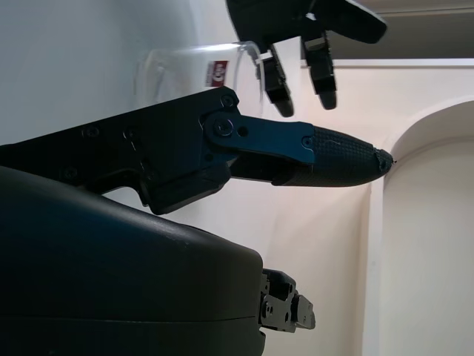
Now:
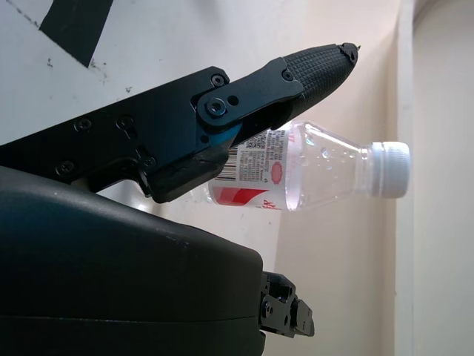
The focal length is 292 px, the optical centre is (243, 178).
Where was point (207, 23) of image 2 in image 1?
[189, 220]
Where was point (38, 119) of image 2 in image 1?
out of view
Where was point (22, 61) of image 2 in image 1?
out of view
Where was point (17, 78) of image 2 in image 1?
out of view
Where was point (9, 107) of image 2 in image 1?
out of view
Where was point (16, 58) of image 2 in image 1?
out of view
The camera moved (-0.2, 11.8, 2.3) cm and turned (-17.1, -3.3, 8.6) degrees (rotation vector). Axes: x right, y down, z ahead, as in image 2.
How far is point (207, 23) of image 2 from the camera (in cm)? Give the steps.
Match in image 1: (189, 220)
Lens distortion: small
Without the rotation = (189, 220) rotated by (17.1, 3.3, -8.6) degrees = (207, 139)
Parallax in y = 139 - 23 = 116 px
Pixels from centre = 139 - 178 = -39 px
Depth = (focal length * move down - pixels from centre * move ahead) / parallax = (292 * 11.8 - (-39) * 2.3) / 116 = (3445.6 - (-89.7)) / 116 = 3535.3 / 116 = 30.5 cm
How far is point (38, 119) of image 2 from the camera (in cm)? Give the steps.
Match in image 1: out of view, so can't triangulate
Depth by eye ≈ 14.3 cm
